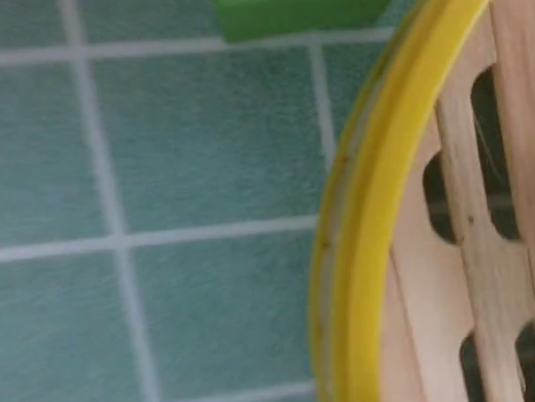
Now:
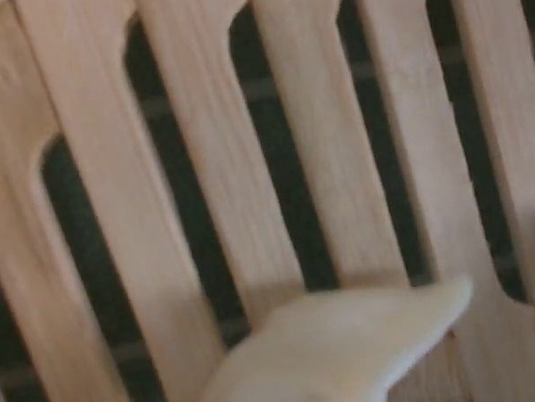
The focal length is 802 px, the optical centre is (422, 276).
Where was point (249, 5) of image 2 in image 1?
out of view
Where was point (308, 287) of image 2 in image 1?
out of view
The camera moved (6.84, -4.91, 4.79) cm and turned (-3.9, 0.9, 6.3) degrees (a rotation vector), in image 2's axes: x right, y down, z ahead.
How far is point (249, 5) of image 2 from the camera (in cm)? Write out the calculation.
Same point in image 1: out of view, so can't triangulate
Estimated depth ≈ 12.0 cm
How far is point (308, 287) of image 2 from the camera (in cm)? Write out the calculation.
Same point in image 1: out of view, so can't triangulate
Estimated depth ≈ 12.7 cm
